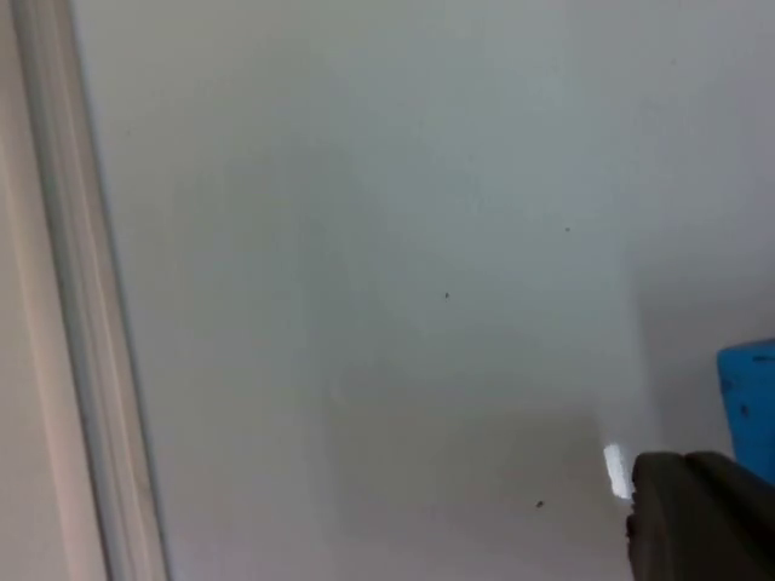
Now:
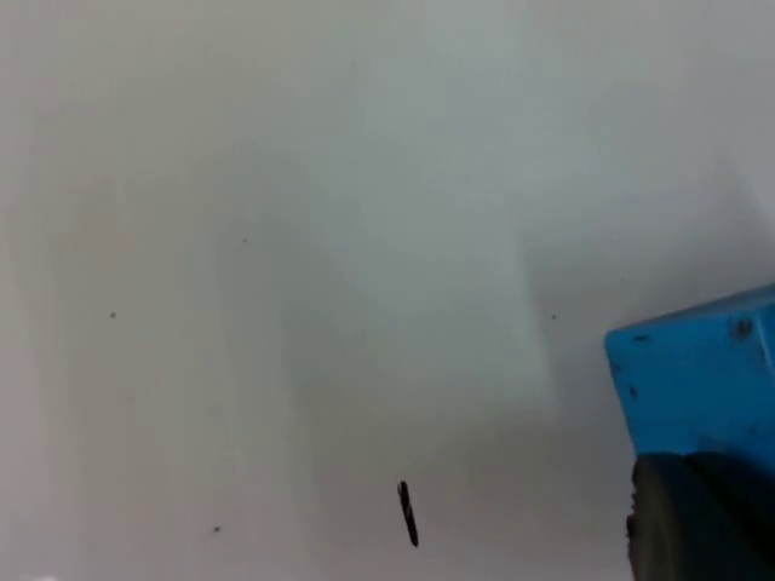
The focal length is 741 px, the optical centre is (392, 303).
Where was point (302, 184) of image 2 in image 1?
[619, 174]
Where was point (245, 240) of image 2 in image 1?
[565, 227]
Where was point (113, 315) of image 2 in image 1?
[442, 293]
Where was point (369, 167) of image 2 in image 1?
[685, 160]
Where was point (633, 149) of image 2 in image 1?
out of view
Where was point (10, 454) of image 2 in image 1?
[352, 419]
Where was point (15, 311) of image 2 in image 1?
[356, 285]
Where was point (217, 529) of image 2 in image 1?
[538, 503]
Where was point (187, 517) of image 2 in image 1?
[511, 490]
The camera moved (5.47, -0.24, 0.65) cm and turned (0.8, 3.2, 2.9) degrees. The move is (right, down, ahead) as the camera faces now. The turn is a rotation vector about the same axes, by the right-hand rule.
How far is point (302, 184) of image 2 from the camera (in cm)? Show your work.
In image 1: (619, 174)
Lens distortion: small
With the camera's turn undone = (619, 174) rotated by (-0.8, -3.2, -2.9) degrees = (568, 176)
Disparity in x = 568 - 302 = 266 px
Pixels from centre = 568 - 392 = 176 px
Depth = (focal length * move right - pixels from centre * move ahead) / disparity = (741 * 5.47 - 176 * 0.65) / 266 = (4053.27 - 114.4) / 266 = 3938.87 / 266 = 14.8 cm
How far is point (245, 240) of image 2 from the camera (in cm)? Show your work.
In image 1: (565, 227)
Lens distortion: small
With the camera's turn undone = (565, 227) rotated by (-0.8, -3.2, -2.9) degrees = (518, 231)
Disparity in x = 518 - 245 = 273 px
Pixels from centre = 518 - 392 = 126 px
Depth = (focal length * move right - pixels from centre * move ahead) / disparity = (741 * 5.47 - 126 * 0.65) / 273 = (4053.27 - 81.9) / 273 = 3971.37 / 273 = 14.5 cm
